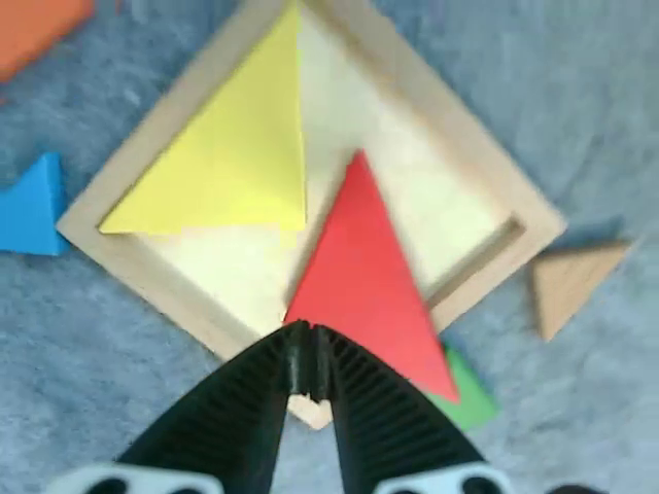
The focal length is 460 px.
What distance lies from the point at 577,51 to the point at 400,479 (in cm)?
13.5

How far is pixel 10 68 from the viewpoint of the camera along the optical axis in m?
0.137

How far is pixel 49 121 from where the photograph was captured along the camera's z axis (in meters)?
0.150

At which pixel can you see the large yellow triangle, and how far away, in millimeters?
(242, 164), 146 millimeters

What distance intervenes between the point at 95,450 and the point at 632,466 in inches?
9.00

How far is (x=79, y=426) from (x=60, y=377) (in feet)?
0.078

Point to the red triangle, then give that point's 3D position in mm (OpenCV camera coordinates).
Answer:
(359, 277), at (7, 10, 161)

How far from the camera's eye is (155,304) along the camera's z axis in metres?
0.162

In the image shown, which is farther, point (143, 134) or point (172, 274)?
point (172, 274)

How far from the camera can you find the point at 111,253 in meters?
0.155

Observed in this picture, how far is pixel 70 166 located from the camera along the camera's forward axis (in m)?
0.155

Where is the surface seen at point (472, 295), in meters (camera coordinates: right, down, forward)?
(0.046, 0.017, 0.164)

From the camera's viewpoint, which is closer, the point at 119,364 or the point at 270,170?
the point at 270,170

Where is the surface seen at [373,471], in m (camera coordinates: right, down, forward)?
(0.006, 0.038, 0.080)

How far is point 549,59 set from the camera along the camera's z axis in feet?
0.475

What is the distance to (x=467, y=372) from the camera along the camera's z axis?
0.175 metres

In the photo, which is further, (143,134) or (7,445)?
(7,445)

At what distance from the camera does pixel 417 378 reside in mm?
175

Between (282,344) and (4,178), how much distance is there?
11.7 cm

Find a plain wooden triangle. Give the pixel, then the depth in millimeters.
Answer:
(566, 283), 162 millimeters
